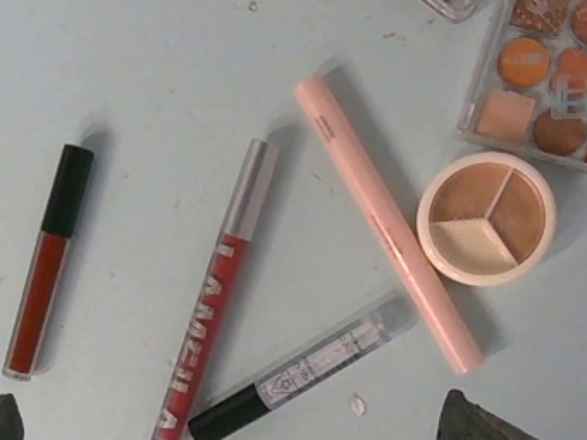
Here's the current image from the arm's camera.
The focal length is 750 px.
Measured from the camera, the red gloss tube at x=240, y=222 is 29.9 centimeters away.
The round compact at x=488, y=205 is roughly 4.8 centimeters across.
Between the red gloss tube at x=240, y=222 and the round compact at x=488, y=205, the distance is 9.5 centimeters.
